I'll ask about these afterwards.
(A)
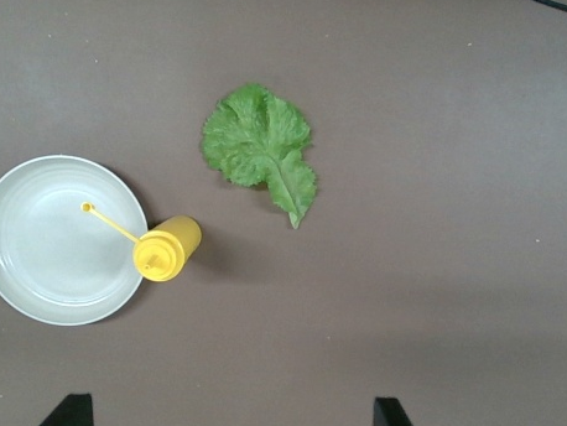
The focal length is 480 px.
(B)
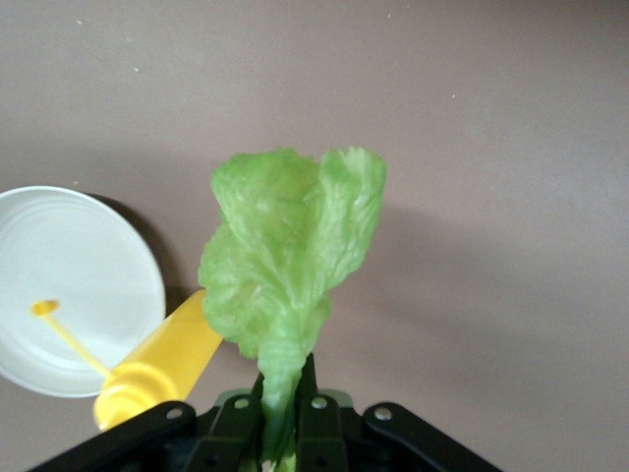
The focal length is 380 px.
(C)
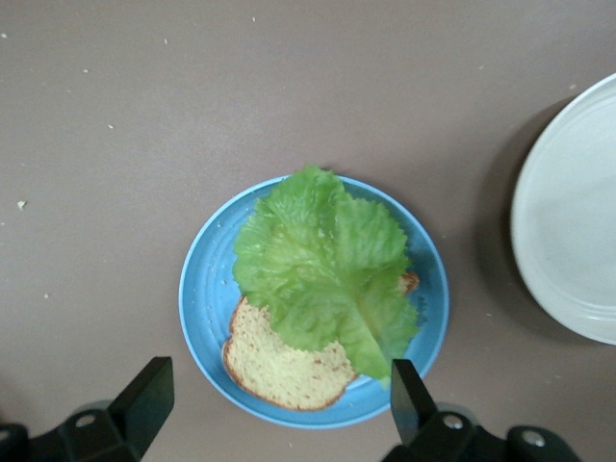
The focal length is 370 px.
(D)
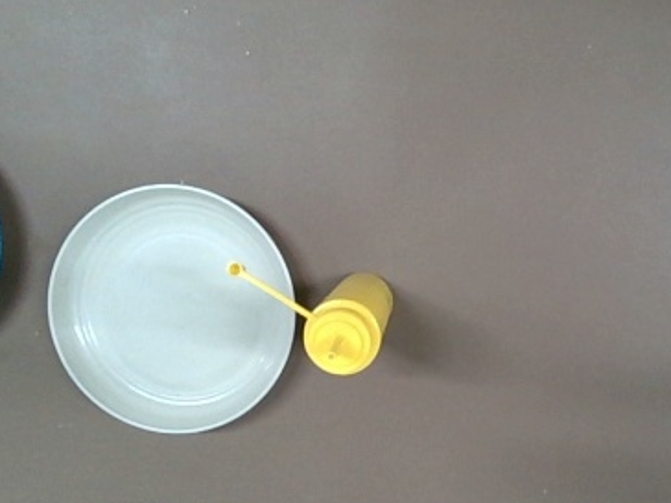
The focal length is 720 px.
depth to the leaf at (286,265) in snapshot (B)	13.2 centimeters
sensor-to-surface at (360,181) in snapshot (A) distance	57.8 centimeters
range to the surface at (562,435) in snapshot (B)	36.7 centimeters
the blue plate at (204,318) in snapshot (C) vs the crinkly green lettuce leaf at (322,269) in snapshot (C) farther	The blue plate
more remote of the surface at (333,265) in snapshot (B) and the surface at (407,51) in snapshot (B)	The surface at (407,51) in snapshot (B)
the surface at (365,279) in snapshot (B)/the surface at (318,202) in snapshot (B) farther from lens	The surface at (365,279) in snapshot (B)
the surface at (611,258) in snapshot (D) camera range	54.6 centimeters
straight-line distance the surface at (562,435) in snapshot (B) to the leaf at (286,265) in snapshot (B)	38.8 centimeters
